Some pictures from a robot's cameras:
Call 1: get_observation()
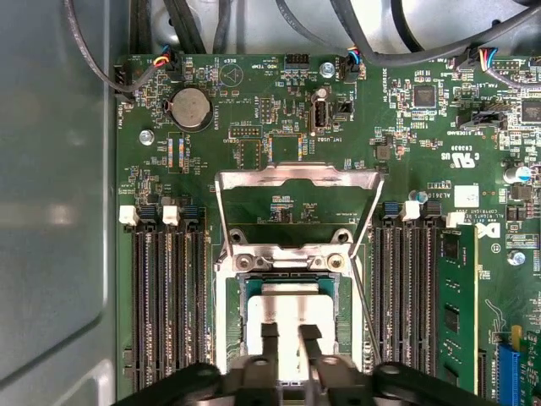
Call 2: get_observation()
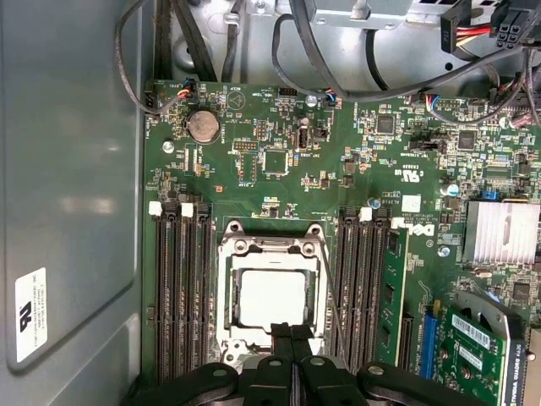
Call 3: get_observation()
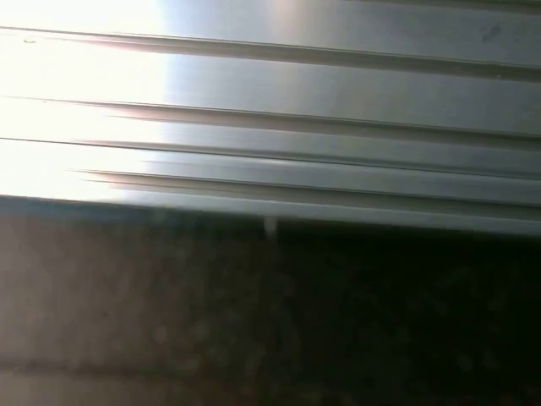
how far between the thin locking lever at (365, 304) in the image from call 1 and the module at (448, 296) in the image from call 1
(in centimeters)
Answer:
4.1cm
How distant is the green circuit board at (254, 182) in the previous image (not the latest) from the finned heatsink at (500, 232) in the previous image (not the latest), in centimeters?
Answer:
17.1cm
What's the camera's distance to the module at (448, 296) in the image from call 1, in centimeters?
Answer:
16.1cm
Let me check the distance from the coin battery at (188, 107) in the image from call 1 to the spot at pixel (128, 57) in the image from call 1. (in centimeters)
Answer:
4.4cm
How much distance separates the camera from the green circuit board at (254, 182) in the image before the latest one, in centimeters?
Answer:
22.8cm
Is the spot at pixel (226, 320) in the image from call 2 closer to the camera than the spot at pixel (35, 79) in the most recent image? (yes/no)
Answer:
No
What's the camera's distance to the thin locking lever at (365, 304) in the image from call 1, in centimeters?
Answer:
16.2cm
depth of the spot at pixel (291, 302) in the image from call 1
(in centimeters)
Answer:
16.6cm
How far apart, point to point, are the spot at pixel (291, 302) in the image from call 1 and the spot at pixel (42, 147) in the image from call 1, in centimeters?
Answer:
12.5cm
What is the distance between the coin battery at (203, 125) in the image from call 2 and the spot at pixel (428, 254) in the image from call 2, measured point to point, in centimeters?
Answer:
18.0cm
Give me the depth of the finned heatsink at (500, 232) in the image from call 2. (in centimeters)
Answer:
22.4cm
